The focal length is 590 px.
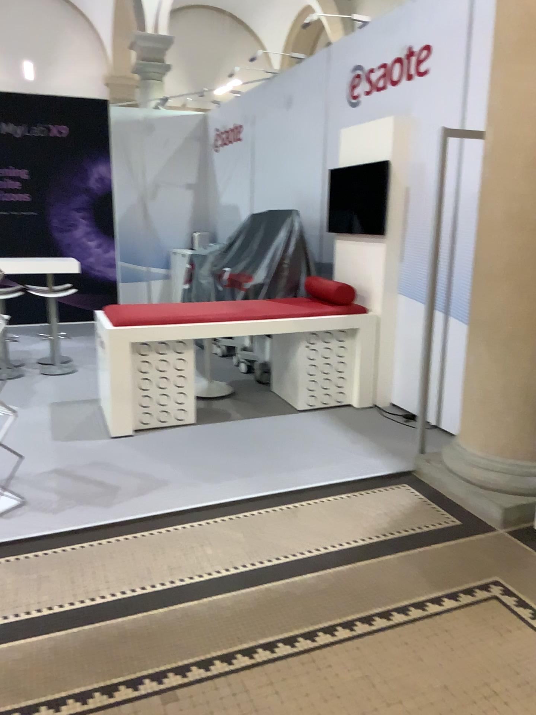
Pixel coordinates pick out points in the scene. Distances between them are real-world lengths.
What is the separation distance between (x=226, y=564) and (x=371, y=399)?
2510 millimetres

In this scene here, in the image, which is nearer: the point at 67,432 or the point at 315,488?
the point at 315,488

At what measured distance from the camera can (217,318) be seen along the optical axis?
4281 mm

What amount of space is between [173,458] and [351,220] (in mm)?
2286

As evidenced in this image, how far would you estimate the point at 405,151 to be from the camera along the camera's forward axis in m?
4.25

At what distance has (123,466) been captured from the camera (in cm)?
354

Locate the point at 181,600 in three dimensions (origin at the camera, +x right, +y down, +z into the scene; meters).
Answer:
(-0.33, 0.98, 2.32)

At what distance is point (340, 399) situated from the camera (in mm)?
4730

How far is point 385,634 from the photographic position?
7.07 ft

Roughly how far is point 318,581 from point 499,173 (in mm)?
2046

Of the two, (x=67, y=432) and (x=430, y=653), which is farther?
(x=67, y=432)

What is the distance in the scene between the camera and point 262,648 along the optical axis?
2072mm

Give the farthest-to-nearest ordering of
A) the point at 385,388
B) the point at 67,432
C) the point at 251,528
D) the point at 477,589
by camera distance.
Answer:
1. the point at 385,388
2. the point at 67,432
3. the point at 251,528
4. the point at 477,589

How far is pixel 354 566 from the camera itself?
2.58 metres

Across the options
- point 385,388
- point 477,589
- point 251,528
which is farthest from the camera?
point 385,388

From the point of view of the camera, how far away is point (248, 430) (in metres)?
4.16

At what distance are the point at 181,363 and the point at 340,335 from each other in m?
1.25

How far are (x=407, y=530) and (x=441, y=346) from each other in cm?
117

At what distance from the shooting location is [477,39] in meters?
3.57

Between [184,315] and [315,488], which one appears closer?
[315,488]

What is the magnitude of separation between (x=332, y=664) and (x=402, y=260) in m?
3.06

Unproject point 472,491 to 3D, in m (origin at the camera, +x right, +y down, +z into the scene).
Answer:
(1.06, 0.74, 3.08)

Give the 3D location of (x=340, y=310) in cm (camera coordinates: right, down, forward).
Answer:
(56, -30, 452)
